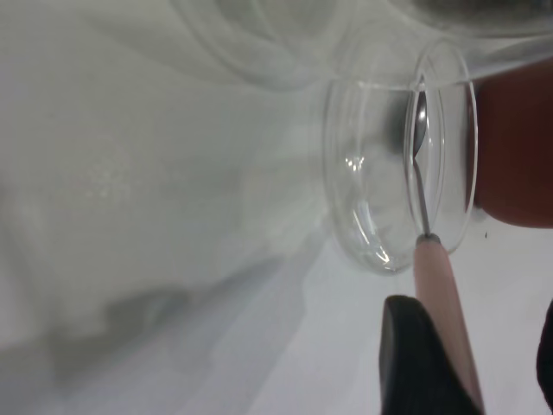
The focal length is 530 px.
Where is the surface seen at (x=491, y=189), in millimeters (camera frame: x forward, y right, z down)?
(281, 110, -13)

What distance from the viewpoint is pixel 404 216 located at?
0.234 m

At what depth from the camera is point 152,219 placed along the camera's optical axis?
0.119 m

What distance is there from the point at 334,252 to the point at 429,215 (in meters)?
0.085

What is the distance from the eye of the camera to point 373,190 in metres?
0.207

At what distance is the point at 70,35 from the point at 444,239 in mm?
218

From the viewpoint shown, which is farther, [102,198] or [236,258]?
[236,258]

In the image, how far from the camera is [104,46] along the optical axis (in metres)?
0.107

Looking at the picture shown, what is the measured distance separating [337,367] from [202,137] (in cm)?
10.7

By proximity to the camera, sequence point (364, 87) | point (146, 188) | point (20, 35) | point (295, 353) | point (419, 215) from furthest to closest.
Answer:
point (419, 215) > point (364, 87) > point (295, 353) > point (146, 188) > point (20, 35)

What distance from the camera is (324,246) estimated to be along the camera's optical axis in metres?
0.181

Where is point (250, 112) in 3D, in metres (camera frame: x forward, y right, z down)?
(0.145, -0.009, -0.028)

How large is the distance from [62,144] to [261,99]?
0.204 ft

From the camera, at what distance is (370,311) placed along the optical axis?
21.4 centimetres

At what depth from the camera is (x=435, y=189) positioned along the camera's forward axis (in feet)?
0.840

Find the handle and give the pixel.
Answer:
(436, 277)

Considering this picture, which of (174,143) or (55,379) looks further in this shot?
(174,143)

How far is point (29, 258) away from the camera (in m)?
0.097
